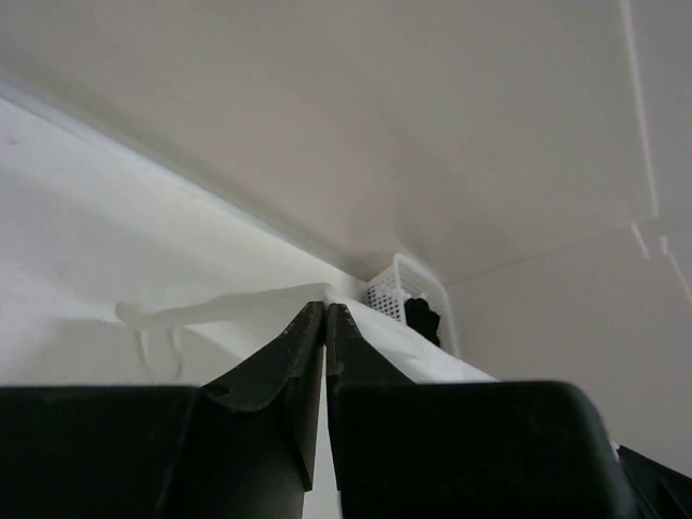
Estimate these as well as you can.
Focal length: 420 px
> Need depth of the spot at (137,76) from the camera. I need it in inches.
18.0 inches
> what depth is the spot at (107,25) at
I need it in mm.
405 millimeters
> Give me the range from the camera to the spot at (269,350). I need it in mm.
99 millimeters
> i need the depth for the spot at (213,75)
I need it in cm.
46.0 centimeters
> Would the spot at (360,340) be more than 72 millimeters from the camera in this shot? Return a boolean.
true
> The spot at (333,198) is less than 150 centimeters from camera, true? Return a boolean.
true
